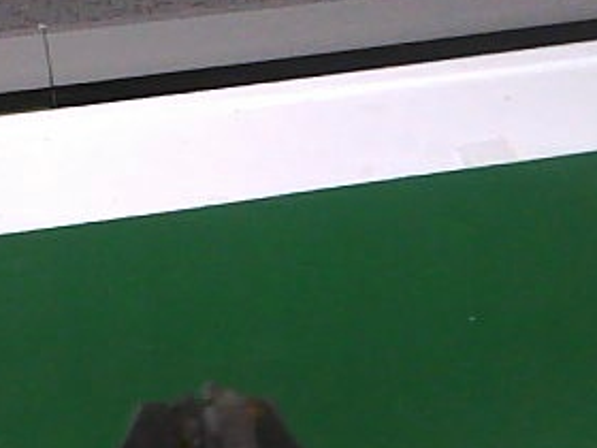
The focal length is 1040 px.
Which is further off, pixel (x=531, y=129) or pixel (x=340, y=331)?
pixel (x=531, y=129)

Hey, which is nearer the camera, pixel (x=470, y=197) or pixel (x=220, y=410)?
pixel (x=220, y=410)

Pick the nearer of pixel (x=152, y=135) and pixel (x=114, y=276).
pixel (x=114, y=276)

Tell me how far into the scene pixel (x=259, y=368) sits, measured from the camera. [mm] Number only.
378

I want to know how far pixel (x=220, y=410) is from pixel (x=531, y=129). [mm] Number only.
501

